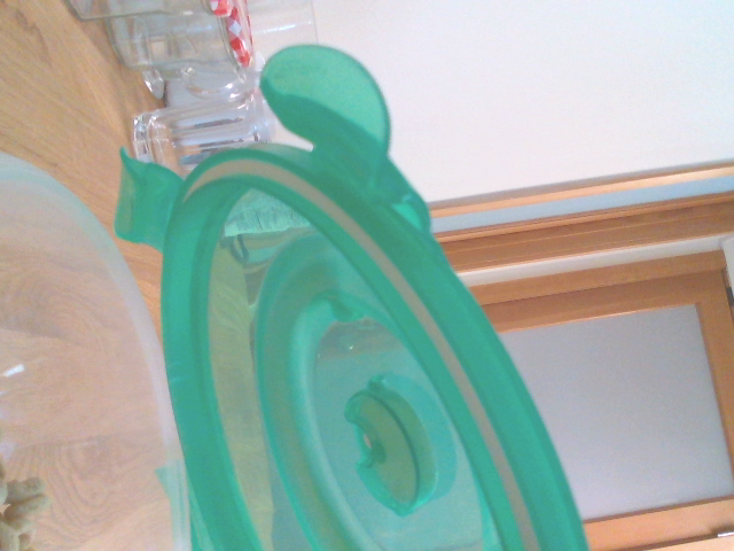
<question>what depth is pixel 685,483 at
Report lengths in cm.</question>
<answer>Pixel 685,483 has a depth from the camera of 244 cm.</answer>
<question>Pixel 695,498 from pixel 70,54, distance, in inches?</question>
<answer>Between pixel 695,498 and pixel 70,54, the distance is 101 in.</answer>
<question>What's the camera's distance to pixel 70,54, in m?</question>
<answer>The estimated depth of pixel 70,54 from the camera is 0.43 m.</answer>
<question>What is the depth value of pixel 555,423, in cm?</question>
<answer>Relative to the camera, pixel 555,423 sits at a depth of 248 cm.</answer>
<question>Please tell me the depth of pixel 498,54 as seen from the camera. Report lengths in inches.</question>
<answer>The z-distance from the camera to pixel 498,54 is 42 in.</answer>
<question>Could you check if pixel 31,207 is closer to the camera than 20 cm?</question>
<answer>no</answer>
